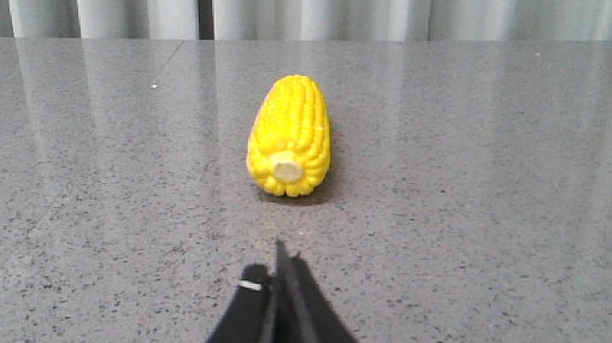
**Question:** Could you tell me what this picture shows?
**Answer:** A yellow ear of corn lies on a speckled gray countertop in front of a white ridged backdrop, with the dark tip of a gripper at the bottom edge.

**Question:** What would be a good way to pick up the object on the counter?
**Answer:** Close the gripper gently across its narrow middle so that it doesn't roll away.

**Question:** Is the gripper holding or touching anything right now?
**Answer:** No, nothing

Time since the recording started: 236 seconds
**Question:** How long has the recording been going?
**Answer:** It has been going for 236 seconds.

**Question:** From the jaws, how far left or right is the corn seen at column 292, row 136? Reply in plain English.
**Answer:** 1.0 centimeters to the right, roughly.

